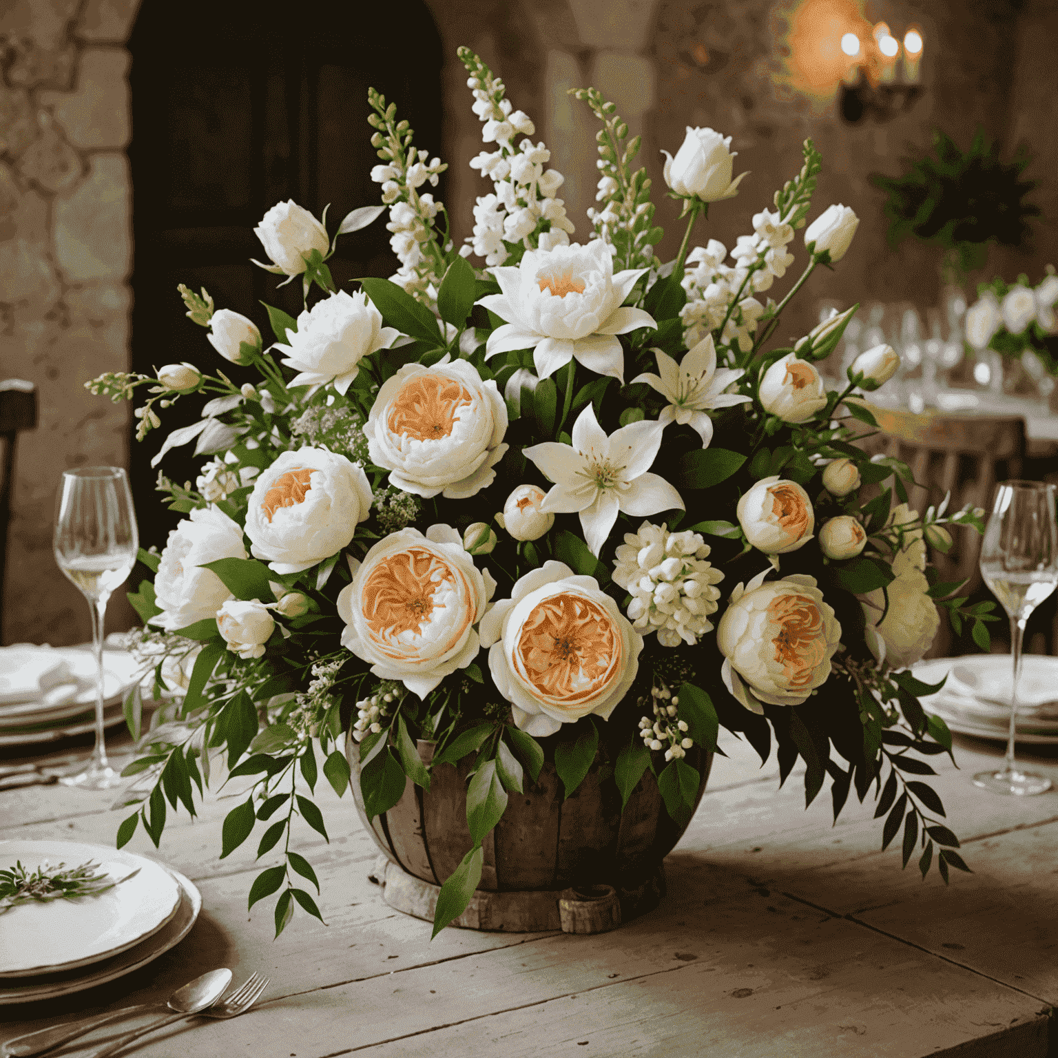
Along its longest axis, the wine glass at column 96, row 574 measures 9.5 in.
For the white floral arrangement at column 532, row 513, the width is 19.2 in.
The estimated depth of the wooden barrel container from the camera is 44.8 in.
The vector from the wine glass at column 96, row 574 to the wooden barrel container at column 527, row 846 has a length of 18.3 in.
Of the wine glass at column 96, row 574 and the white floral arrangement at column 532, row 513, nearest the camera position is the white floral arrangement.
